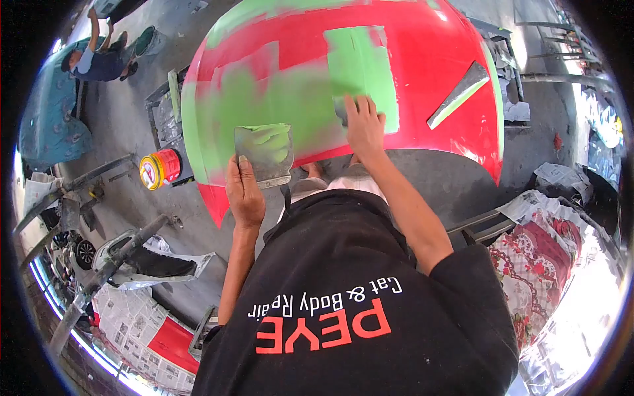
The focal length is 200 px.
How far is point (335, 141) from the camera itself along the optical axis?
0.560 meters

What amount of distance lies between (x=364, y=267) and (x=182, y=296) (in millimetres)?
3150

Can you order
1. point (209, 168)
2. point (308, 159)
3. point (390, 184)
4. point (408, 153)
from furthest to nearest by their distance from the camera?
point (408, 153) > point (209, 168) > point (308, 159) > point (390, 184)

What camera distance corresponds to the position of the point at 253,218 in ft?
1.118

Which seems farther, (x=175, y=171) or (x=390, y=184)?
(x=175, y=171)

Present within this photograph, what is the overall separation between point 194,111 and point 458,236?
1.532m

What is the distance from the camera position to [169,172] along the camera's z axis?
2.127ft

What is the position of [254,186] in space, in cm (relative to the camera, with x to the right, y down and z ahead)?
(-11.8, -2.8, 33.6)

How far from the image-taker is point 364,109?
0.431 metres

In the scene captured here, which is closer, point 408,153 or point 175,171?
point 175,171

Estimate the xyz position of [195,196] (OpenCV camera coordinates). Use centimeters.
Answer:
(-121.9, -5.8, 166.9)

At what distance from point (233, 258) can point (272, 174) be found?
0.583ft

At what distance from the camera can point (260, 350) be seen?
17.5cm

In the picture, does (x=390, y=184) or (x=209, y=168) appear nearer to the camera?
(x=390, y=184)

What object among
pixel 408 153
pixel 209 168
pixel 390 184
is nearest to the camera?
pixel 390 184

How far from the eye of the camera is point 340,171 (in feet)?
4.656

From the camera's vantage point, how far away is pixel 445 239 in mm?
355

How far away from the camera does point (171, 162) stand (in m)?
0.653

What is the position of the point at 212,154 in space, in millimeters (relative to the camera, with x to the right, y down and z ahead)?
(-397, -173, 638)

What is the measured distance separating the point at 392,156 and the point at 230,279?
4.249 ft

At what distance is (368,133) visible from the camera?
0.427 meters

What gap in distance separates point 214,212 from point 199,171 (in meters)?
0.201

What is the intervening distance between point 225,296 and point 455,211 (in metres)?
1.708
